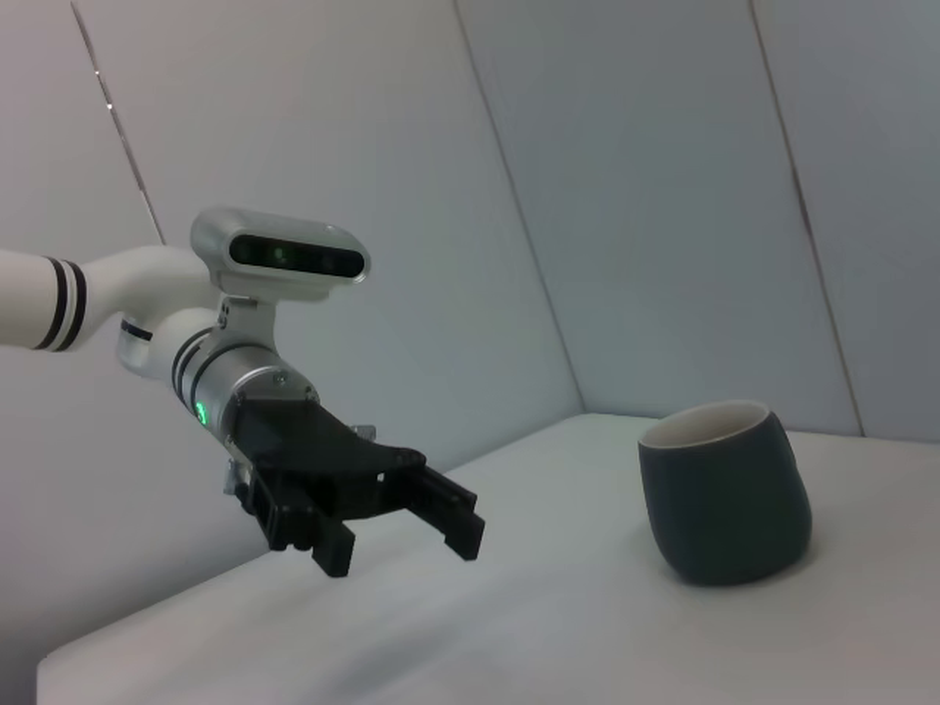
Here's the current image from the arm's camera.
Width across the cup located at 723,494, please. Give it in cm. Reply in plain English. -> The span of the cup located at 723,494 from edge to edge is 9.0cm.
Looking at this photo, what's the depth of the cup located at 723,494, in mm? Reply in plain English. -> The cup located at 723,494 lies at roughly 503mm from the camera.
